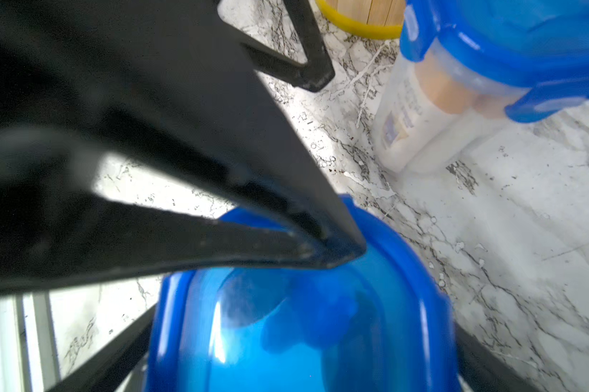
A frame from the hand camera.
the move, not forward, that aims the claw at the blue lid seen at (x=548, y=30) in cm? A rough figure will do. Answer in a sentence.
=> Move 9 centimetres right and 9 centimetres up.
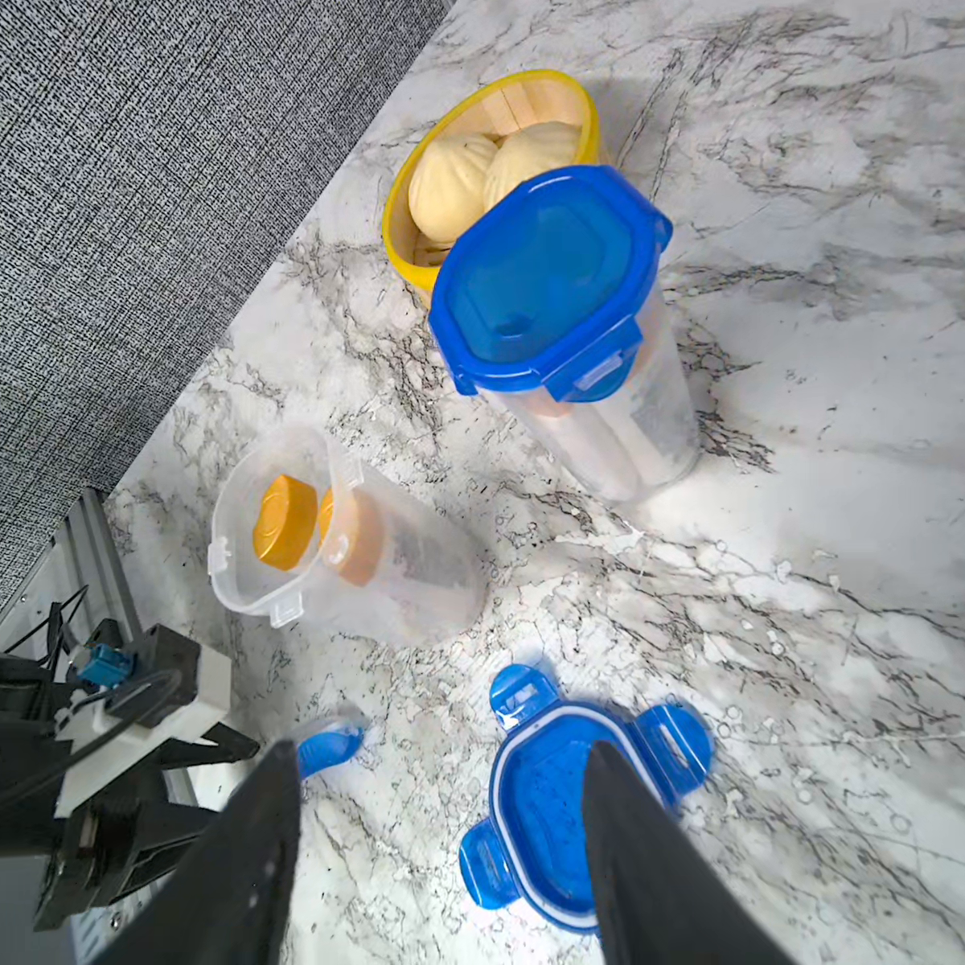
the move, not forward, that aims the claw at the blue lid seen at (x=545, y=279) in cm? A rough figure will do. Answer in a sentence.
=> Move 3 centimetres right and 6 centimetres up.
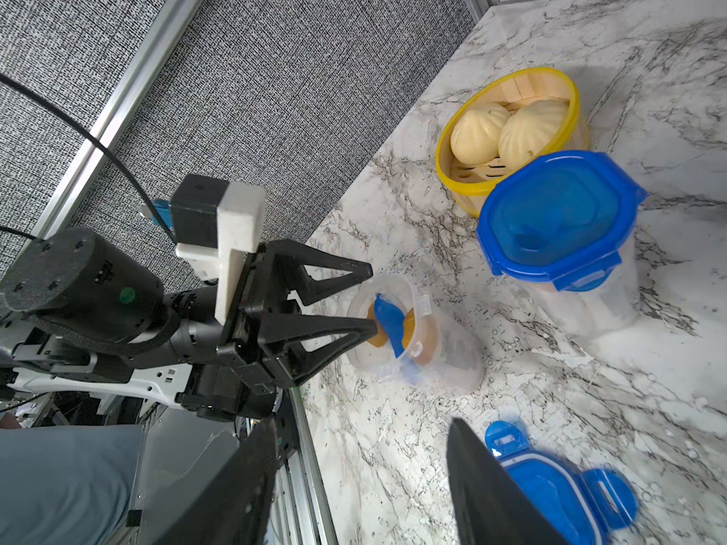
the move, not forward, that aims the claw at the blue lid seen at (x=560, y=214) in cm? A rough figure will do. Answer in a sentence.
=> Move 12 centimetres right and 3 centimetres up.
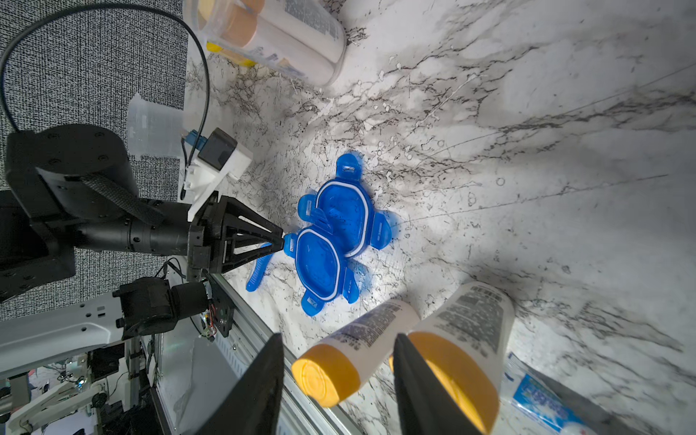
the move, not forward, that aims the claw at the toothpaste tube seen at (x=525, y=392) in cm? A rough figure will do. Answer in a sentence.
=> Move 12 centimetres right and 9 centimetres down.
